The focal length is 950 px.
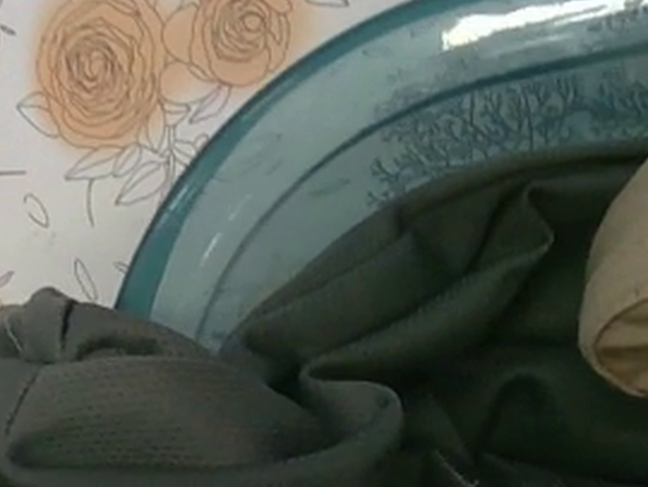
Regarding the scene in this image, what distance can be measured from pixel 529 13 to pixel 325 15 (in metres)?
0.102

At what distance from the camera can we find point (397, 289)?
167 millimetres

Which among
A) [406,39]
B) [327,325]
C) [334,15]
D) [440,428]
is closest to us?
[406,39]

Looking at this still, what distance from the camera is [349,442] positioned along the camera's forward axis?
136mm

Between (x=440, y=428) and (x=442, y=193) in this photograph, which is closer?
(x=442, y=193)

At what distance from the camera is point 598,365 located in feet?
0.535

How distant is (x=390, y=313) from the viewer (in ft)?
0.548

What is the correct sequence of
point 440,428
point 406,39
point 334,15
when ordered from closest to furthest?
point 406,39 < point 440,428 < point 334,15

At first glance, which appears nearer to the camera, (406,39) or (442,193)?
(406,39)

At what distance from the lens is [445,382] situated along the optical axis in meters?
0.186

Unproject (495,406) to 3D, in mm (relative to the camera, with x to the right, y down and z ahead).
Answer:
(34, 32, 189)

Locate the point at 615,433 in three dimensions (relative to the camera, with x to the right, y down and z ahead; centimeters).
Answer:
(5.5, 3.6, 18.4)

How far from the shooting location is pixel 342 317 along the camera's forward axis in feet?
0.526

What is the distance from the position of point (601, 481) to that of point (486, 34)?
9.6 centimetres

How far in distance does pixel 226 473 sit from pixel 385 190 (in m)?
0.055

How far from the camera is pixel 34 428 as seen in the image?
0.410ft

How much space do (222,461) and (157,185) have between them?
0.131 meters

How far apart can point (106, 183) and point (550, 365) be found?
4.95 inches

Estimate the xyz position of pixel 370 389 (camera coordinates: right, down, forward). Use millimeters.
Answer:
(7, 23, 148)

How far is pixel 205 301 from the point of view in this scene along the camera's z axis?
0.151 m

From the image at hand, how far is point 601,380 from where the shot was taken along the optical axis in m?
0.185

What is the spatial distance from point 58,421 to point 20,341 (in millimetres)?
20

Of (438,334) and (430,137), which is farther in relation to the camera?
(438,334)
